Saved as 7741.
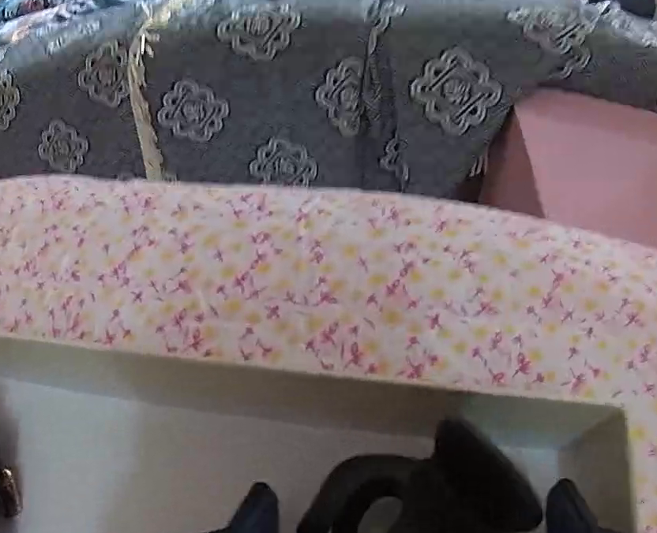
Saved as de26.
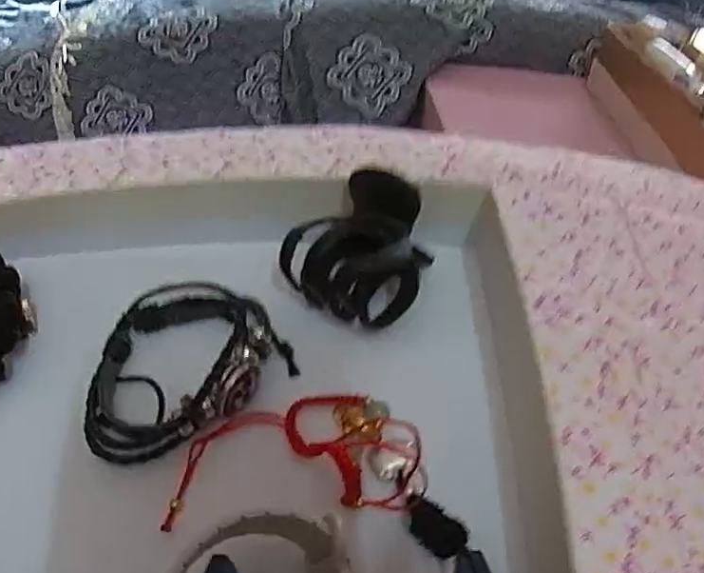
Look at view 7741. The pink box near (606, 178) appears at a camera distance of 0.34 m.
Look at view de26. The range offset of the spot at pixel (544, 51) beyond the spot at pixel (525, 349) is 0.39 m.
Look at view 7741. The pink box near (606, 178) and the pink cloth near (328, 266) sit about 0.28 m from each other.
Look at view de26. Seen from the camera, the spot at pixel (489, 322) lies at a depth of 0.21 m.
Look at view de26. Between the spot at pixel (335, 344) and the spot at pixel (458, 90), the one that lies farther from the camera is the spot at pixel (458, 90).
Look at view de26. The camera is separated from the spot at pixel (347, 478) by 0.17 m.
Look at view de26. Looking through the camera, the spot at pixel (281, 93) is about 0.59 m away.
